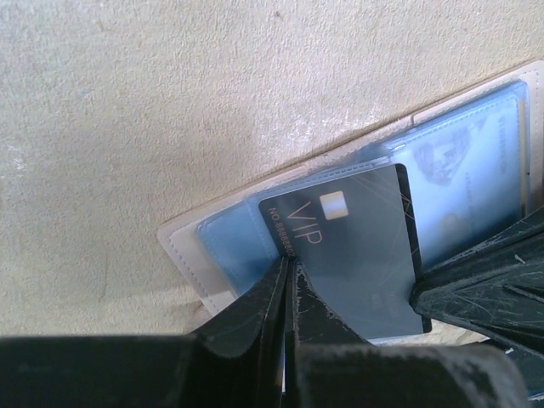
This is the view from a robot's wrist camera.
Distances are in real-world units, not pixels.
Point (x=57, y=278) and point (x=439, y=195) sit about 14.7 cm from each other.
Point (x=37, y=62) and point (x=157, y=160) sit about 4.0 cm from each other.
Point (x=173, y=199) and point (x=373, y=274) sit about 8.5 cm from each other.
Point (x=157, y=160) sits 12.2 cm from the camera.
Measured from the camera, point (x=245, y=273) is 14.6 cm away.
The difference in camera distance, point (x=439, y=195) minus point (x=37, y=62), is 3.8 cm.
